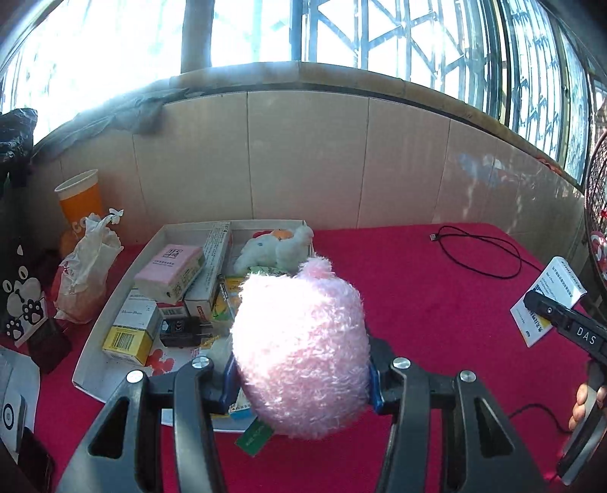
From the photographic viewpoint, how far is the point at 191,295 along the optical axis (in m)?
0.222

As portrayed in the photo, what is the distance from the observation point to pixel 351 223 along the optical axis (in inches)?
17.40

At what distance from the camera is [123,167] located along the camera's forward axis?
0.293 m

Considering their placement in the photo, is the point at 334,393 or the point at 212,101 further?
the point at 212,101

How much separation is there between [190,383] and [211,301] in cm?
17.5

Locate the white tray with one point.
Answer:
[114,299]

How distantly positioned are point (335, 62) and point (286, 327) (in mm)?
643

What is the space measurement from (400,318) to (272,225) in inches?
9.33

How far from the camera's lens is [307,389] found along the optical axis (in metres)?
0.071

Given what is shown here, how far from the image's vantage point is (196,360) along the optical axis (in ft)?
0.254

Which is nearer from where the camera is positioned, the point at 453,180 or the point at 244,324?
the point at 244,324

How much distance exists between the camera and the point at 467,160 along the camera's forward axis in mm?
403

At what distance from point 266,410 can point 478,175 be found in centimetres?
63.0

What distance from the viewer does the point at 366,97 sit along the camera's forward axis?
312 mm

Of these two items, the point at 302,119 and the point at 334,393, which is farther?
the point at 302,119

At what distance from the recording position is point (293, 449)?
5.65 inches

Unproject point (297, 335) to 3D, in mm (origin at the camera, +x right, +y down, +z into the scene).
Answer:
(-1, 28, 80)

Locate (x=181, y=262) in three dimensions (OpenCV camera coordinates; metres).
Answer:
(-0.120, 0.006, 0.215)
